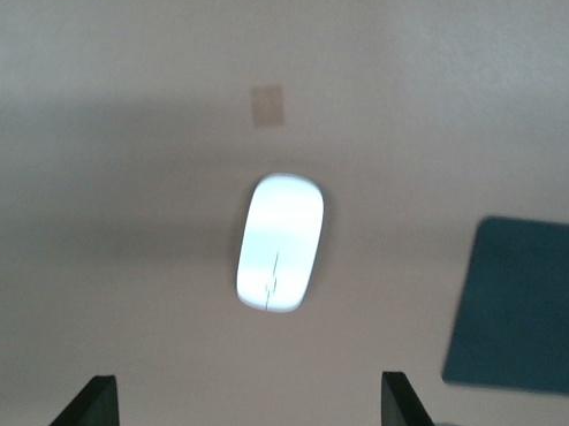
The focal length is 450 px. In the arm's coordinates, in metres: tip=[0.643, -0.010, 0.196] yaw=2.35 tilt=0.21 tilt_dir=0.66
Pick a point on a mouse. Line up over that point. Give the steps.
Mouse: pixel (282, 230)
Where the gripper would land: (272, 218)
Error right in the picture ≈ 0.007 m
Error up in the picture ≈ -0.010 m
Picture right, in the arm's axes = (cos(yaw), sin(yaw)) = (cos(2.35), sin(2.35)) = (-0.703, 0.711)
Picture up, in the arm's axes = (-sin(yaw), cos(yaw)) = (-0.711, -0.703)
Move = error right * picture right + error up * picture up = 0.007 * (-0.703, 0.711) + (-0.010) * (-0.711, -0.703) = (0.002, 0.012) m
Goal = tip + move = (0.643, -0.010) + (0.002, 0.012) = (0.645, 0.002) m
Distance to move = sqrt(0.002^2 + 0.012^2) = 0.012 m
Already lined up (within 0.02 m)? 0.012 < 0.02, so yes
